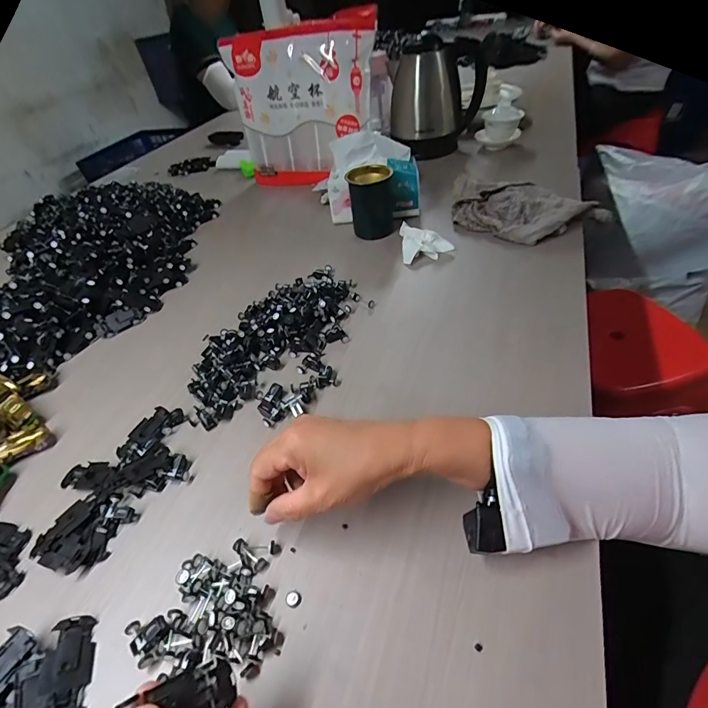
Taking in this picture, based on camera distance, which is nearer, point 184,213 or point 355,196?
point 355,196

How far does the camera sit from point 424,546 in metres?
0.318

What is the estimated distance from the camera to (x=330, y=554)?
0.333 m

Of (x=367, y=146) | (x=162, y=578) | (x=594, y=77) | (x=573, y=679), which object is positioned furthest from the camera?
(x=594, y=77)

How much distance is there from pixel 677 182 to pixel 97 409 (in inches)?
50.21

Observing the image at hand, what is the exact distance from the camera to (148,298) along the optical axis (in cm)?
62.4

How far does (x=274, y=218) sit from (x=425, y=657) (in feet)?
2.611

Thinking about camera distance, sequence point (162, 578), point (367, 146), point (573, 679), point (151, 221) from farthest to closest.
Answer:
point (151, 221) > point (367, 146) > point (162, 578) > point (573, 679)

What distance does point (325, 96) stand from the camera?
0.788 meters

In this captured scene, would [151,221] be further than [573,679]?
Yes

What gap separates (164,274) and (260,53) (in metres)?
0.491

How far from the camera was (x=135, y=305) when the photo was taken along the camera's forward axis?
1.991ft

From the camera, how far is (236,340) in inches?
20.26

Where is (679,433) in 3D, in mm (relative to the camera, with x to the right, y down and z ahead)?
(246, 60, 305)

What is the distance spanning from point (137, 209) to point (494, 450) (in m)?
0.798

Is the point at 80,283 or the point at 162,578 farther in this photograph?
the point at 80,283

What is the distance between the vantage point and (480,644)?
277mm

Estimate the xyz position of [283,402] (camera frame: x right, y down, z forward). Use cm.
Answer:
(-7.7, 5.4, 44.4)

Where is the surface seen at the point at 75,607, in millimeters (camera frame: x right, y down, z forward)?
(-223, 203, 324)

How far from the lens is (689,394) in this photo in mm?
754

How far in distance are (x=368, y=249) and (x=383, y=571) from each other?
0.533 meters

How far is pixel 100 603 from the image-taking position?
1.070ft

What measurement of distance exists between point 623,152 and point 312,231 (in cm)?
89.1
